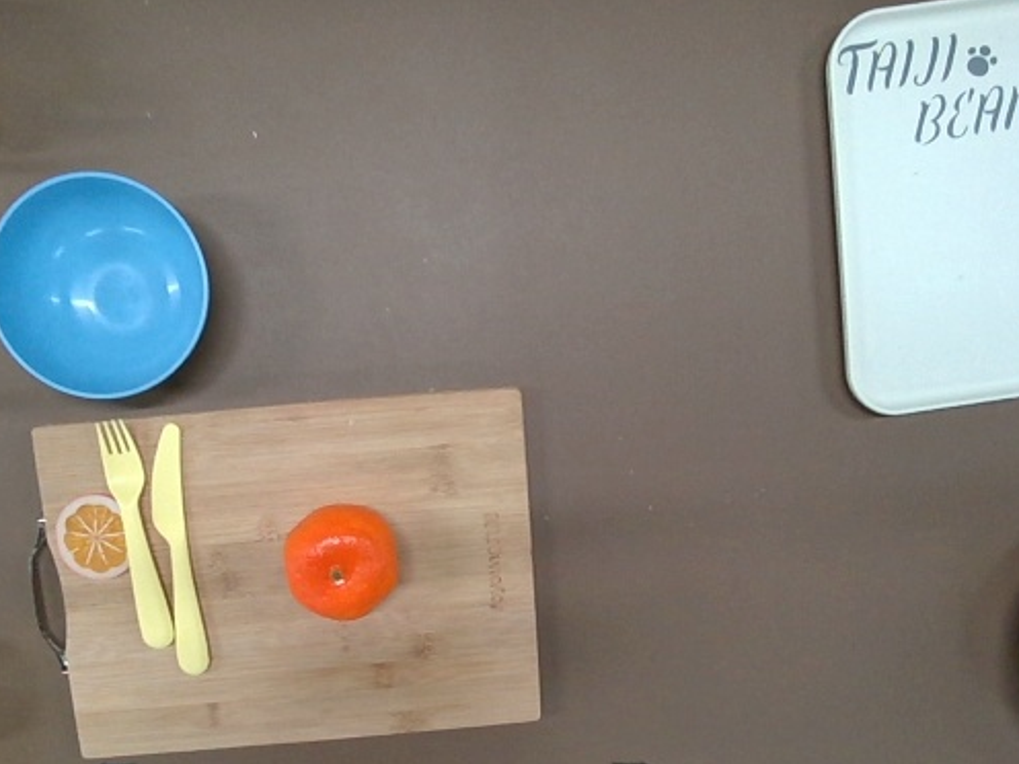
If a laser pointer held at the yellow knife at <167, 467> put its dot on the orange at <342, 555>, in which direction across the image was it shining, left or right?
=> right
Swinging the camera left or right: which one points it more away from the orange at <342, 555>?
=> right
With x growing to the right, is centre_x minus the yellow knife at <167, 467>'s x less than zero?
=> no
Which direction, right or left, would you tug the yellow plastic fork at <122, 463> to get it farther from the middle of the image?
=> left
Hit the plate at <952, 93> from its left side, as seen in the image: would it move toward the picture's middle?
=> no
